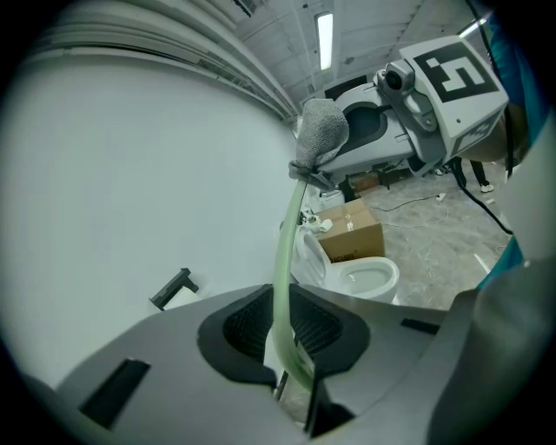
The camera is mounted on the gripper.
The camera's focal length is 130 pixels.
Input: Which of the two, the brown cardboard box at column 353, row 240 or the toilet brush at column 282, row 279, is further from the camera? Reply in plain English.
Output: The brown cardboard box, by depth.
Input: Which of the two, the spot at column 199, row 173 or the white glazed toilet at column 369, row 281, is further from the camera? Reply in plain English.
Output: The white glazed toilet at column 369, row 281, by depth.
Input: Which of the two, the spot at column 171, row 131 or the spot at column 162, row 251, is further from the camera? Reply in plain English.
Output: The spot at column 171, row 131, by depth.
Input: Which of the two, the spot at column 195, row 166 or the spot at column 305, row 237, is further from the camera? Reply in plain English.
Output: The spot at column 305, row 237, by depth.
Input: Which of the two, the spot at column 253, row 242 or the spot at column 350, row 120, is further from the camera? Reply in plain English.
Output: The spot at column 253, row 242, by depth.
